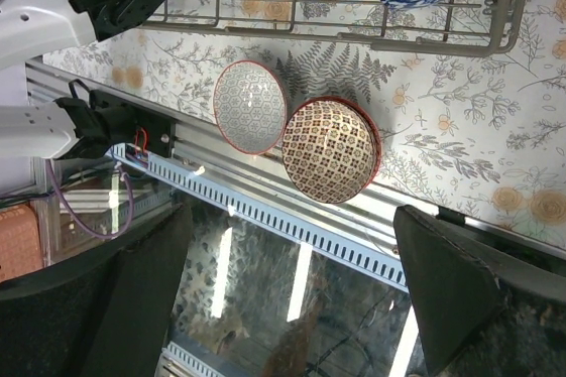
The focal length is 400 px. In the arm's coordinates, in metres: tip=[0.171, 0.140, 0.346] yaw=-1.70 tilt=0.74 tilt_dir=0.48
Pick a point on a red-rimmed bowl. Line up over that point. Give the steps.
Red-rimmed bowl: pixel (332, 152)
Spot straight below the gripper: (436, 78)
Error right in the picture ≈ -0.091 m
Error up in the picture ≈ -0.077 m
Picture right, in the arm's axes = (cos(yaw), sin(yaw)) = (cos(-1.70), sin(-1.70)) = (-0.129, -0.992)
Picture up, in the arm's axes = (-sin(yaw), cos(yaw)) = (0.992, -0.129)
Move = error right * picture right + error up * picture up = -0.091 * (-0.129, -0.992) + (-0.077) * (0.992, -0.129) = (-0.065, 0.100) m
New position = tip + move = (0.171, 0.140) + (-0.065, 0.100) = (0.106, 0.240) m
Distance to move = sqrt((-0.065)^2 + 0.100^2) = 0.119 m
Lined up already (within 0.02 m)? 0.119 >= 0.02, so no
